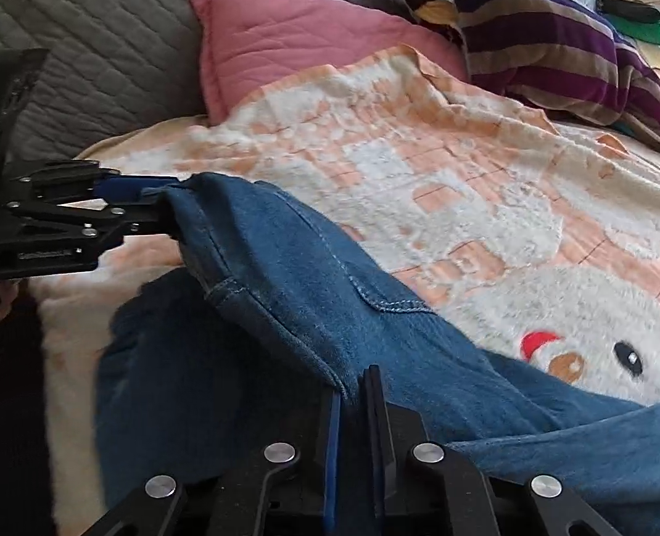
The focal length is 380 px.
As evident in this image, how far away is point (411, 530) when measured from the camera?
60 millimetres

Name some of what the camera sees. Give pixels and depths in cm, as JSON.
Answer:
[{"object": "pants", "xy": [322, 278], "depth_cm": 15.4}]

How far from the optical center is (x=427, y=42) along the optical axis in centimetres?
59.9

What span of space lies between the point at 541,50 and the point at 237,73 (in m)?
0.501

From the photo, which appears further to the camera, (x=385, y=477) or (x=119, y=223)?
(x=119, y=223)

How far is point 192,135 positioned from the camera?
0.482 m

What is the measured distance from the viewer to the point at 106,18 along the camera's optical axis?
456 mm

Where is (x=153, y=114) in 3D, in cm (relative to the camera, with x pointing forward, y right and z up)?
(58.3, -31.2, 27.4)

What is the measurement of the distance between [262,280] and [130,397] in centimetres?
11.1

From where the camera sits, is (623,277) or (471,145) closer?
(623,277)

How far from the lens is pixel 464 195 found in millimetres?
375

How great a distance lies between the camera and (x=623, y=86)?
1.633ft

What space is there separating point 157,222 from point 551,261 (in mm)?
306

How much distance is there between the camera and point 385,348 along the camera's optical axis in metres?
0.141

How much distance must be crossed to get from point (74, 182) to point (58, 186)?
0.037 feet

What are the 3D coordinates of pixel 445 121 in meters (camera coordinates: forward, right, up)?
(0.510, 0.167, 0.217)

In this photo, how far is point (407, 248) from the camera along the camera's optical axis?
31.5 cm

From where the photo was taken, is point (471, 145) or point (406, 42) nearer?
point (471, 145)
